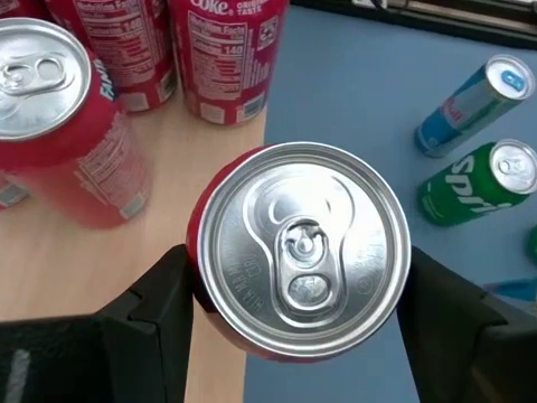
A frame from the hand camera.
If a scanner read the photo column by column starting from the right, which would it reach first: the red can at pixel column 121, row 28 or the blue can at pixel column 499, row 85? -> the blue can
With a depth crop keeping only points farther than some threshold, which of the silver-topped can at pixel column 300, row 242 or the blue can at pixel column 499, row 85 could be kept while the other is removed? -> the blue can
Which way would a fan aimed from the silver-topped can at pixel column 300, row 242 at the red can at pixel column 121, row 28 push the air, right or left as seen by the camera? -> left
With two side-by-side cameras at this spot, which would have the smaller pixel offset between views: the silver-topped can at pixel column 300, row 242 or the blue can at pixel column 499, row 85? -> the blue can
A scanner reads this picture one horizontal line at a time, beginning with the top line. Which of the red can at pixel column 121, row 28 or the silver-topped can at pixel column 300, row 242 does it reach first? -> the red can
